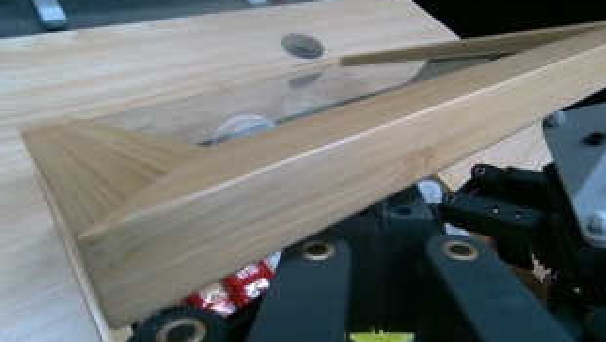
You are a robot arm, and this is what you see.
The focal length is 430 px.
the surface at 272,14–the raised lid seen at 376,159 distance (inches)	19.0
distance camera to the raised lid seen at 376,159 (inches)	3.0
depth to the surface at 272,14 (inches)	20.3
distance from the surface at 325,61 to the surface at 118,34 (inches)	8.5
the surface at 325,61 z-depth (inches)	18.7
dist the surface at 462,172 to the surface at 231,190 (inches)	14.7
d(the surface at 589,116, the surface at 319,38) (inches)	15.3
the surface at 462,172 compared to the surface at 231,190, nearer	surface at 231,190
